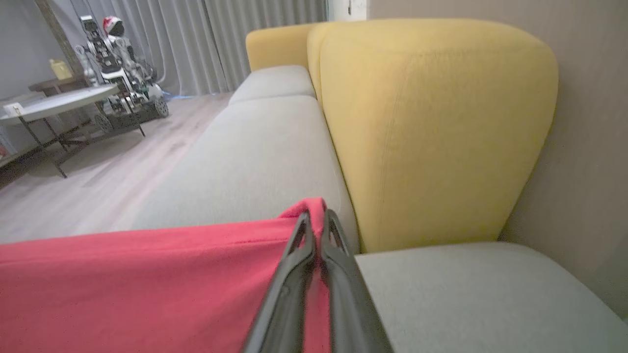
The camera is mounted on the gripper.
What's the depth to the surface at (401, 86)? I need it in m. approx. 0.374 meters
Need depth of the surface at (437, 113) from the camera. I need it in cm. approx. 35.6 centimeters
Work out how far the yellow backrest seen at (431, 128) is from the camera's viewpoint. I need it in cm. approx. 36.7 centimeters
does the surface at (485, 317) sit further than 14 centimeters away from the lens yes
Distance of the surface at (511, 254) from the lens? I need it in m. approx. 0.389 meters
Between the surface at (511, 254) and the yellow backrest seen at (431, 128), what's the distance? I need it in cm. approx. 24.8 centimeters
